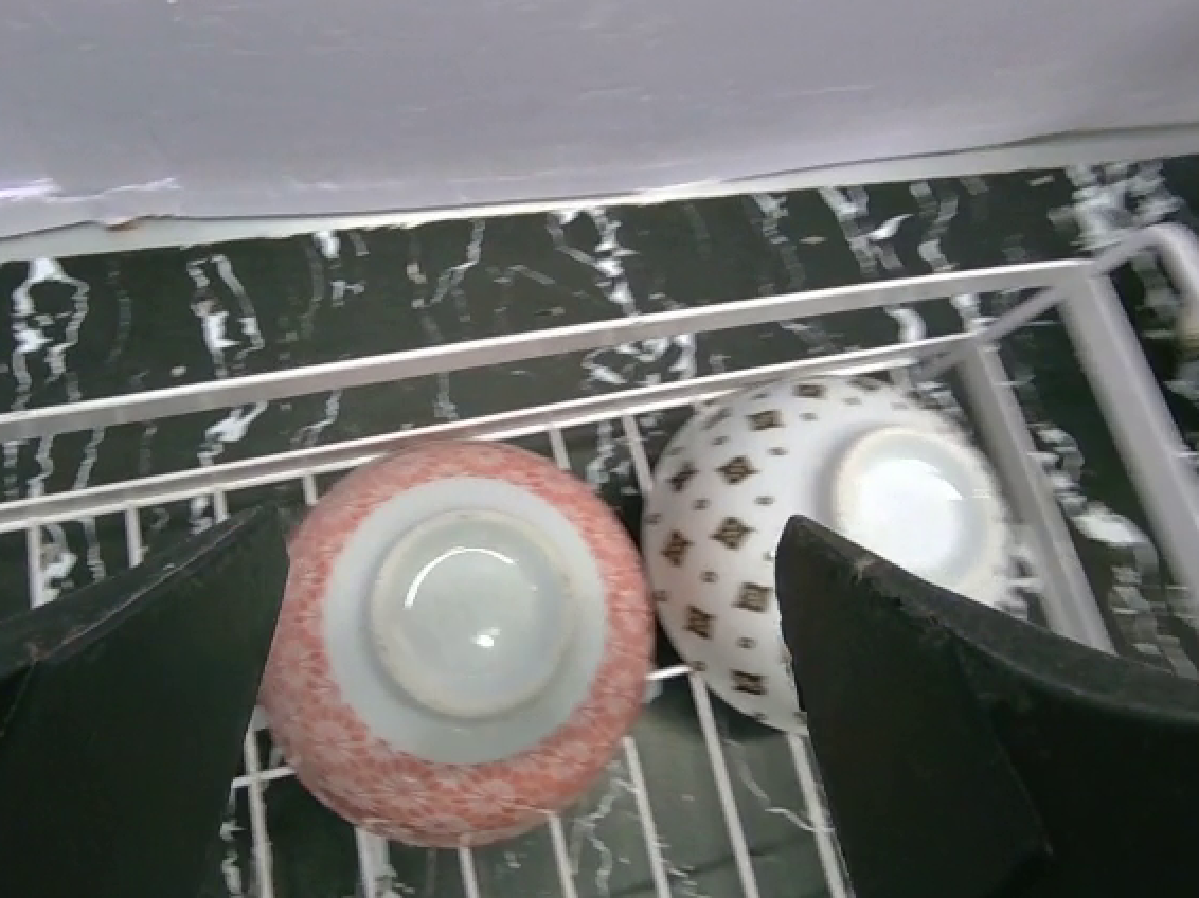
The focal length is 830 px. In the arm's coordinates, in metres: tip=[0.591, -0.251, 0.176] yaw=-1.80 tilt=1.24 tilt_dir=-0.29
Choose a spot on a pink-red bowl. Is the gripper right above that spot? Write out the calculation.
Pink-red bowl: pixel (458, 647)
Spot straight below the gripper: (490, 585)
Offset right in the image ≈ -0.007 m
Offset up in the image ≈ -0.014 m
Image right, in the arm's axes = (cos(yaw), sin(yaw)) = (cos(-1.80), sin(-1.80)) = (-0.227, -0.974)
Image up, in the arm's axes = (-sin(yaw), cos(yaw)) = (0.974, -0.227)
Move = offset right × image right + offset up × image up = -0.007 × (-0.227, -0.974) + (-0.014) × (0.974, -0.227) = (-0.012, 0.010) m
Target = tip + move = (0.591, -0.251) + (-0.012, 0.010) = (0.579, -0.241) m
Distance to move = √((-0.012)² + 0.010²) = 0.016 m
Lined up (within 0.02 m)? 0.016 < 0.02, so yes
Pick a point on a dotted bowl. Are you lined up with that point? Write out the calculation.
Dotted bowl: pixel (721, 530)
Spot straight below the gripper: (490, 585)
Offset right in the image ≈ 0.068 m
Offset up in the image ≈ 0.023 m
Image right, in the arm's axes = (cos(yaw), sin(yaw)) = (cos(-1.80), sin(-1.80)) = (-0.227, -0.974)
Image up, in the arm's axes = (-sin(yaw), cos(yaw)) = (0.974, -0.227)
Move = offset right × image right + offset up × image up = 0.068 × (-0.227, -0.974) + 0.023 × (0.974, -0.227) = (0.007, -0.071) m
Target = tip + move = (0.591, -0.251) + (0.007, -0.071) = (0.598, -0.322) m
Distance to move = √(0.007² + (-0.071)²) = 0.071 m
Lined up (within 0.02 m)? 0.071 ≥ 0.02, so no
